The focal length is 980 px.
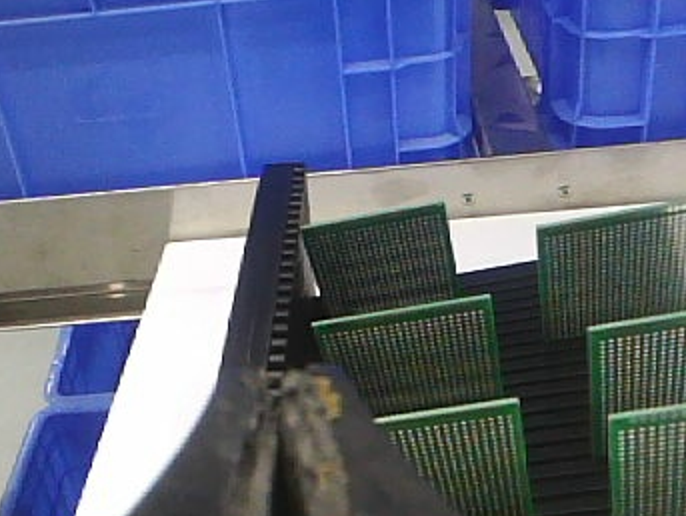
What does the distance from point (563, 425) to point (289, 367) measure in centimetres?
12.2

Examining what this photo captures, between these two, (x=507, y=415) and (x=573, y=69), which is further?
(x=573, y=69)

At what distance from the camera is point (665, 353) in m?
0.316

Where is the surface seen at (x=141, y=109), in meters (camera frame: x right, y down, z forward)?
(-0.120, -0.088, 0.570)

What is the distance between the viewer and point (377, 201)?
1.973 feet

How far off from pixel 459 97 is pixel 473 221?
0.075 metres

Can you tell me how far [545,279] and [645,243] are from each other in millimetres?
39

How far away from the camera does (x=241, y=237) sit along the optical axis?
60.8 cm

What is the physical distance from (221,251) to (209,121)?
7.9 centimetres

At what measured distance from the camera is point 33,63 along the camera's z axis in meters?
0.549

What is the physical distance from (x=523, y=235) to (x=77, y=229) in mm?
271

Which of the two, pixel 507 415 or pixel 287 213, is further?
pixel 287 213

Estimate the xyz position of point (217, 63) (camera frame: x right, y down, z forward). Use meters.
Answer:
(-0.072, -0.112, 0.555)

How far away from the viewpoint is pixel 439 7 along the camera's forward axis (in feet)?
1.770

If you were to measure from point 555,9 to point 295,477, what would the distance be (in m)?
0.518

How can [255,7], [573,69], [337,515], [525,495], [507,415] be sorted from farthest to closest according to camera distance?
[573,69] > [255,7] > [525,495] > [507,415] > [337,515]

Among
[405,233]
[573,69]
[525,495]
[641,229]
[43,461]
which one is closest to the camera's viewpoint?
[525,495]

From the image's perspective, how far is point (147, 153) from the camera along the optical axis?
0.589 meters

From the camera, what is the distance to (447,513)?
88 millimetres

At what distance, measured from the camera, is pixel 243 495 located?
92mm

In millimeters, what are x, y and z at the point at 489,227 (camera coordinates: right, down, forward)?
(87, -19, 593)

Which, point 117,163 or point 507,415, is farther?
point 117,163

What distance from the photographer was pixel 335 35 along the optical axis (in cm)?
54.7
